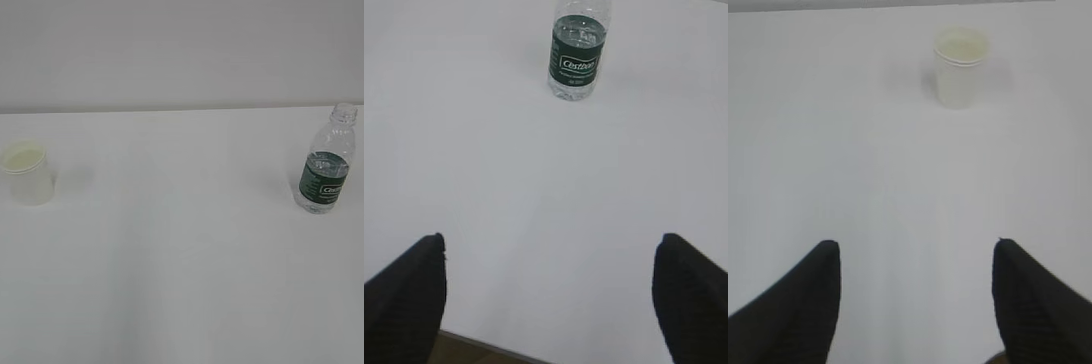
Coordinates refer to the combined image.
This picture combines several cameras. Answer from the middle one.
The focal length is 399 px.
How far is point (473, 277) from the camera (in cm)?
34.2
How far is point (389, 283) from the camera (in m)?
0.090
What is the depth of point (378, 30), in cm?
52.7
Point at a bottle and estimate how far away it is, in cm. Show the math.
Pixel: (578, 41)
Endpoints: (552, 35), (605, 44)
Apparent size = sqrt((605 - 552)^2 + (44 - 35)^2) = 54 px
Real size ≈ 5.8 cm
Depth = focal length * real size / apparent size = 399 * 5.8 / 54 = 42.9 cm
